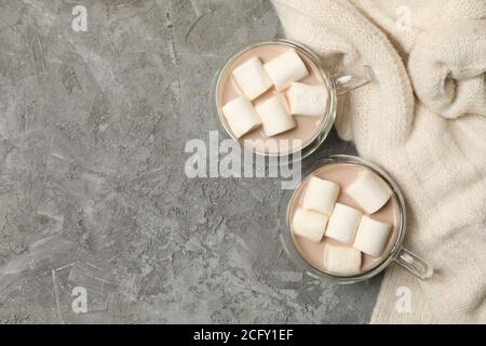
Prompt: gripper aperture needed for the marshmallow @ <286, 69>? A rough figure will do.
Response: 0.02 m

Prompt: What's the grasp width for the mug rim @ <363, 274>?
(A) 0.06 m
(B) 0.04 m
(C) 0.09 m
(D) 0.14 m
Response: C

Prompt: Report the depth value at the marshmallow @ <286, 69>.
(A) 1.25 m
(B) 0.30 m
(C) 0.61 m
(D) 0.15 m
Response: C

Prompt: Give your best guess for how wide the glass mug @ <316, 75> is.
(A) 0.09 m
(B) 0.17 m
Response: A

